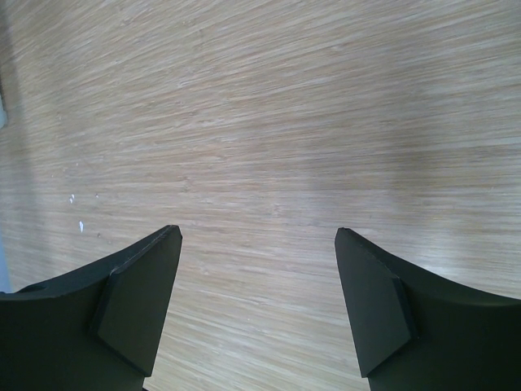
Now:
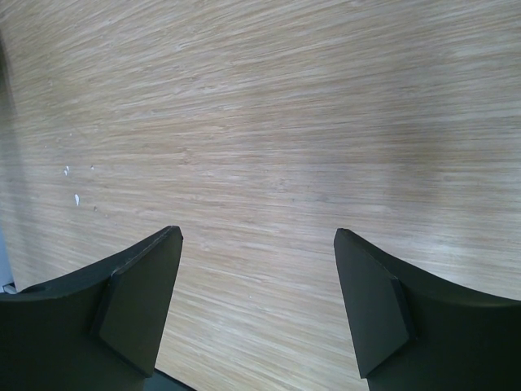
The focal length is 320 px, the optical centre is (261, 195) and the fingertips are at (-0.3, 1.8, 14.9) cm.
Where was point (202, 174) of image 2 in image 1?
[202, 201]
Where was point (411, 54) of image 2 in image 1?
[387, 92]
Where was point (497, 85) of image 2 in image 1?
[464, 119]
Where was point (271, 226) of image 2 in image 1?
[267, 250]
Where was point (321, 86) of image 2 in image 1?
[309, 120]
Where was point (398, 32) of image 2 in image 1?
[375, 73]
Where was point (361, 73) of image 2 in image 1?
[345, 109]
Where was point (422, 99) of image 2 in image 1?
[399, 132]
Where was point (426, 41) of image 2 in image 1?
[399, 81]
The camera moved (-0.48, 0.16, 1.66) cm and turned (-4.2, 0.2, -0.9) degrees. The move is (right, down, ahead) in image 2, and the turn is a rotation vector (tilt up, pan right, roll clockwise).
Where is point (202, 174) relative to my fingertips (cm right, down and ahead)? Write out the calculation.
In image 1: (202, 201)
Lens distortion: small
Without the rotation = (202, 201) rotated by (4.2, -0.2, 0.9) degrees = (201, 177)
Disparity in y = 177 - 174 = 3 px, too small to triangulate
Depth by eye ≈ 29.5 cm
Right of the camera = (x - centre x) · depth / focal length = (202 - 261) · 29.5 / 320 = -5.4 cm
Down from the camera = (y - centre y) · depth / focal length = (174 - 195) · 29.5 / 320 = -1.9 cm
From the fingertips = (right, down, depth) - fingertips = (-5.4, -1.9, 29.5) - (-0.3, 1.8, 14.9) = (-5.1, -3.7, 14.6) cm
Would closing now pinch that exact spot? no
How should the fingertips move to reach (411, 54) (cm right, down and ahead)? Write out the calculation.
In image 1: (387, 92)
Lens distortion: small
Without the rotation = (387, 92) rotated by (4.2, -0.2, 0.9) degrees = (391, 68)
Disparity in x = 391 - 411 = -20 px
Pixels from centre = 391 - 261 = 130 px
Depth = (focal length · move right - pixels from centre · move ahead) / disparity = (320 · (-0.48) - 130 · 1.66) / (-20) = (-153.6 - 215.8) / (-20) = -369.4 / (-20) = 18.5 cm
Right of the camera = (x - centre x) · depth / focal length = (411 - 261) · 18.5 / 320 = 8.7 cm
Down from the camera = (y - centre y) · depth / focal length = (54 - 195) · 18.5 / 320 = -8.2 cm
From the fingertips = (right, down, depth) - fingertips = (8.7, -8.2, 18.5) - (-0.3, 1.8, 14.9) = (9.0, -10.0, 3.6) cm
Would closing now pinch that exact spot? no
